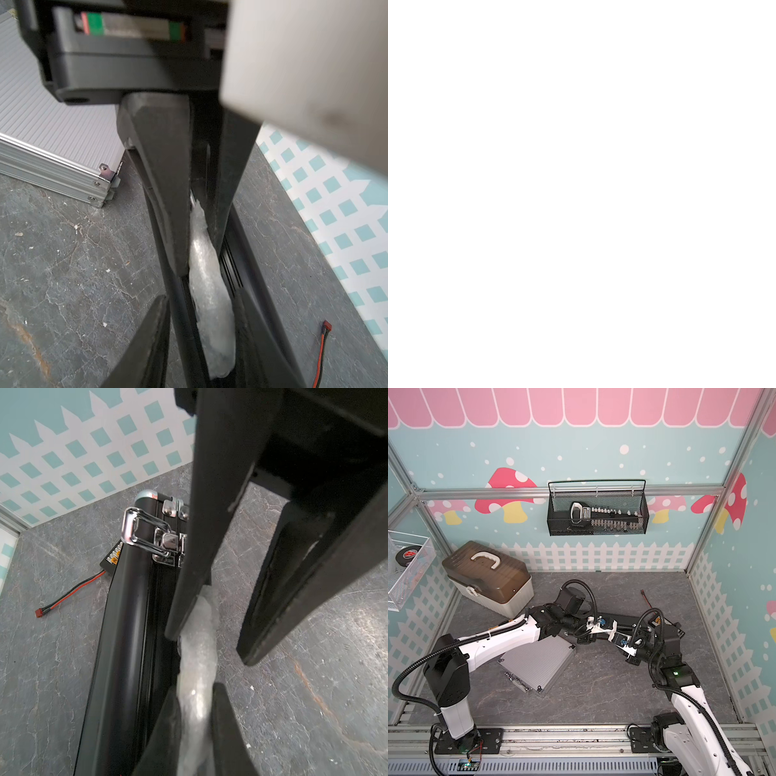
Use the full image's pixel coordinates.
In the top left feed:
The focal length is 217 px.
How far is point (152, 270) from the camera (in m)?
0.291
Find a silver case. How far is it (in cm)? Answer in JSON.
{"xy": [9, 101], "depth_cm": 24.0}
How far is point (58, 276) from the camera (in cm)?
23.7
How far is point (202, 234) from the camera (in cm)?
10.3
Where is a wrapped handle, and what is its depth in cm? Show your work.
Pixel: (211, 302)
Opposite edges: (190, 292), (225, 285)
Size in the image = √((225 − 190)² + (292 − 285)²) = 36 px
Real size ≈ 1.6 cm
Depth = focal length × real size ÷ size in the image = 217 × 1.6 ÷ 36 = 9.6 cm
